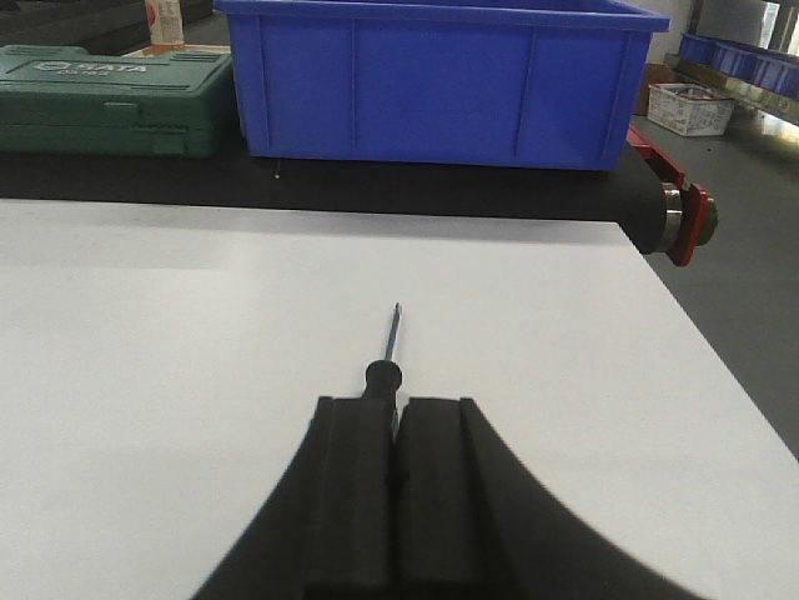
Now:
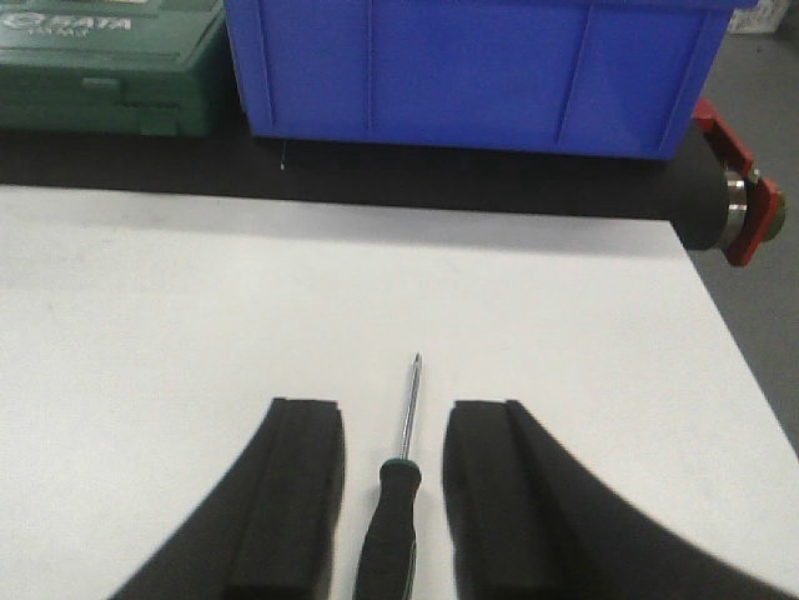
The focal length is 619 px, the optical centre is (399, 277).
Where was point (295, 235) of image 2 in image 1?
[288, 230]
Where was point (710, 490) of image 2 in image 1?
[654, 393]
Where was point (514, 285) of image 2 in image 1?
[482, 262]
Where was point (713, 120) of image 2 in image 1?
[651, 148]
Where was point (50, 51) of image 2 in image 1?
[76, 84]
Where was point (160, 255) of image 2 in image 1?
[168, 243]
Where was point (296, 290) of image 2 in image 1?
[290, 266]
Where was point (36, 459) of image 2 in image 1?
[60, 376]
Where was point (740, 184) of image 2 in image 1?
[675, 192]
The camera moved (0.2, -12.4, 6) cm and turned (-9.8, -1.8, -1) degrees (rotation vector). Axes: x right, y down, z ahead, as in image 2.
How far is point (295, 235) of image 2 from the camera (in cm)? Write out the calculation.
In image 1: (288, 230)
Lens distortion: small
Corrected for the turn = (288, 230) rotated by (9.8, 1.8, 1) degrees = (307, 120)
Disparity in y = 120 - 235 = -115 px
Pixels from centre = 120 - 277 = -157 px
Depth = (focal length * move down - pixels from centre * move ahead) / disparity = (619 * (-12.4) - (-157) * 6) / (-115) = (-7675.6 - (-942)) / (-115) = -6733.6 / (-115) = 58.6 cm
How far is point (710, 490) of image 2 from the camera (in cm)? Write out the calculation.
In image 1: (654, 393)
Lens distortion: small
Corrected for the turn = (654, 393) rotated by (9.8, 1.8, 1) degrees = (671, 291)
Disparity in y = 291 - 490 = -199 px
Pixels from centre = 291 - 277 = 14 px
Depth = (focal length * move down - pixels from centre * move ahead) / disparity = (619 * (-12.4) - 14 * 6) / (-199) = (-7675.6 - 84) / (-199) = -7759.6 / (-199) = 39.0 cm
